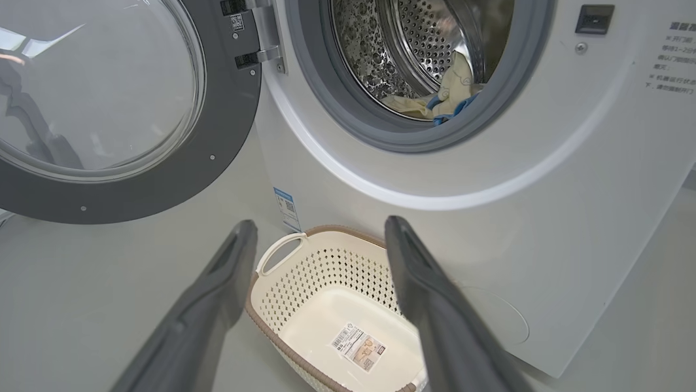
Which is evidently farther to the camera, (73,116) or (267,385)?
(267,385)

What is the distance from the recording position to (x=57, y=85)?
1.111 ft

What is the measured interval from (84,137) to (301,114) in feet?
1.005

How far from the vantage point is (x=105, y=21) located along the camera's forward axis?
1.097ft

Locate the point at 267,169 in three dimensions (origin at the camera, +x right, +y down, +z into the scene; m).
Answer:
(-0.172, -0.057, 0.676)

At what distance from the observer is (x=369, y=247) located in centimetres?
55.1

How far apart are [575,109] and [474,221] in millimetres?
162

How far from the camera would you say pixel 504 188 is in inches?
14.33

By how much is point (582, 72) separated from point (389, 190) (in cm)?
27.3

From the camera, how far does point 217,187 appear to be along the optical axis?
975 mm

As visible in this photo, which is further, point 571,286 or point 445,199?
point 445,199

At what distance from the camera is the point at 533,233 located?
1.184 feet

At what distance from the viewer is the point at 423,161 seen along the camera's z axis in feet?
1.405

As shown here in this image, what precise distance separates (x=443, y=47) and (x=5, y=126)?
680mm

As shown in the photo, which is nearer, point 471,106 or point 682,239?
point 471,106

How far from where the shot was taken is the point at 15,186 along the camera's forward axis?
0.368 metres

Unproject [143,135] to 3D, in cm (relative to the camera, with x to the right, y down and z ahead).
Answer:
(-28.3, -8.4, 42.1)

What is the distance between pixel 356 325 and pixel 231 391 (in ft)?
0.728

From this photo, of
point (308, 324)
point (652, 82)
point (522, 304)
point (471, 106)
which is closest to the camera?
point (652, 82)

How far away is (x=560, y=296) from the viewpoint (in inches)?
15.01

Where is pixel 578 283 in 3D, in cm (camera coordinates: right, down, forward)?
(24.0, 9.2, 35.7)

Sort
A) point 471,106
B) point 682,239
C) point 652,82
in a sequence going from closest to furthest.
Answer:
point 652,82
point 471,106
point 682,239

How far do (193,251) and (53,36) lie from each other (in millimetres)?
537
